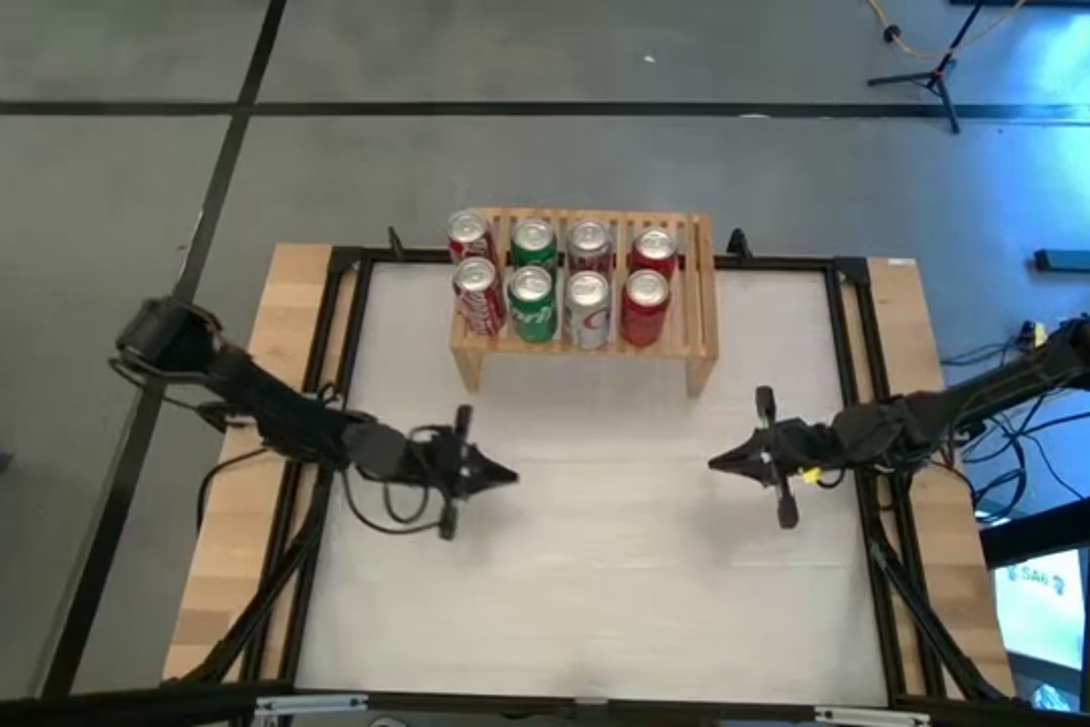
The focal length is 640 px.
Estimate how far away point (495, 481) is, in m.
0.88
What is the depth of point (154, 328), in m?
0.69
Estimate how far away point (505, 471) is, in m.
0.90
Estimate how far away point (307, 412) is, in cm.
80.1
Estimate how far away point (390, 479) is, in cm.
85.6
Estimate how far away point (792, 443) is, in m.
0.76
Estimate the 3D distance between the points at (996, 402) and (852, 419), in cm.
18.6
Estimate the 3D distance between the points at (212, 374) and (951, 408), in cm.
86.1
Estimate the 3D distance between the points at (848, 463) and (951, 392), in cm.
15.0
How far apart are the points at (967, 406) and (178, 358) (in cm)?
92.1
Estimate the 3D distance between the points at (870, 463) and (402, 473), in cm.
60.1
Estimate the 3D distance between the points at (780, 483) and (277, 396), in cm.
62.8
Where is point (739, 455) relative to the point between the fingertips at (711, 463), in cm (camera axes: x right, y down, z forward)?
3.5, -1.2, -1.2
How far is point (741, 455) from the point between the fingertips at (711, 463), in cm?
4.1
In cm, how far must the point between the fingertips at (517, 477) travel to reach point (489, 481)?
4.3
